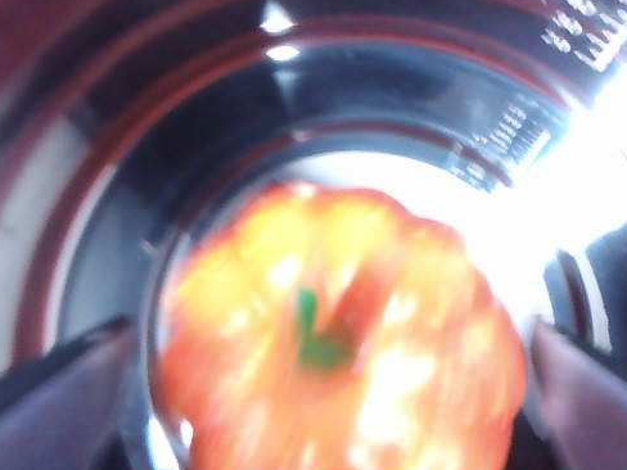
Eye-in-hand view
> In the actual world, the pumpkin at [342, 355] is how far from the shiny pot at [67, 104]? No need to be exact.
About 12 cm, straight-line.
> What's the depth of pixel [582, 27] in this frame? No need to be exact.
Depth: 15 cm.
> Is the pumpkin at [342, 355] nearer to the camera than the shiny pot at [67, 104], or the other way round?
The closer one is the pumpkin.
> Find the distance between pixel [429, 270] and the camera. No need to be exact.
The depth is 12 cm.
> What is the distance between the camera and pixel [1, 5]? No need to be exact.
I'd estimate 14 cm.
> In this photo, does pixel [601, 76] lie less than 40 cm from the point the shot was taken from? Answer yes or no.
yes
